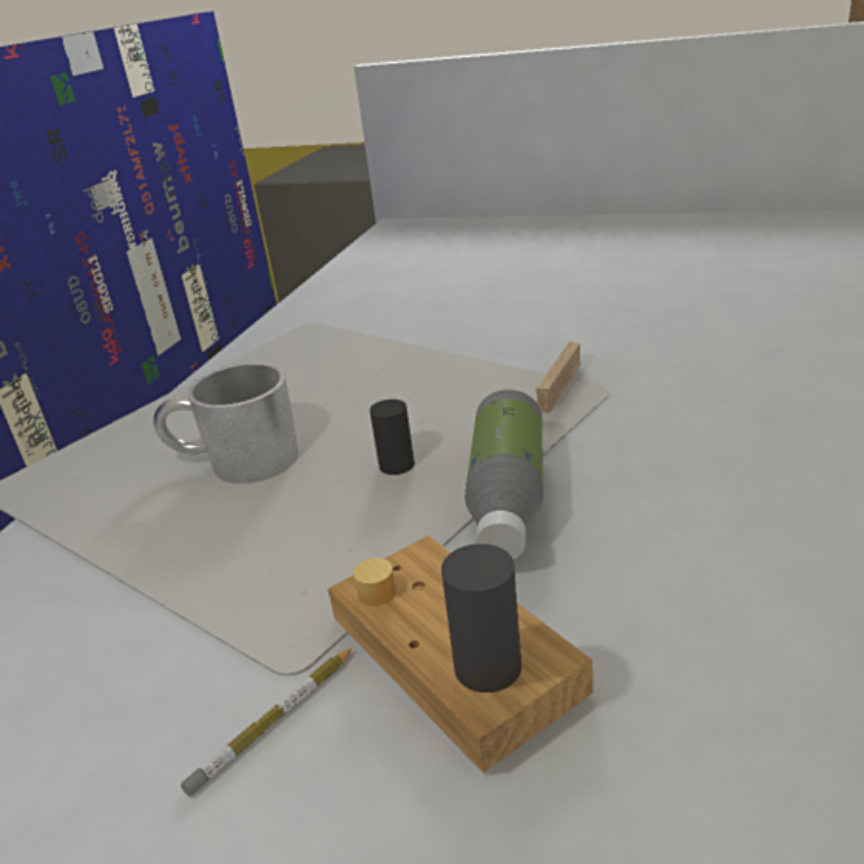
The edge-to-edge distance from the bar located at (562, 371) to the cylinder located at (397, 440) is 0.119 m.
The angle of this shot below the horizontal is 30°.
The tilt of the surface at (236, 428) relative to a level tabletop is 88°.
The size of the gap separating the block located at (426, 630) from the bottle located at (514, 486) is 0.015 m.
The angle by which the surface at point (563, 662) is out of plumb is 90°.
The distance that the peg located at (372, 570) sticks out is 0.017 m.
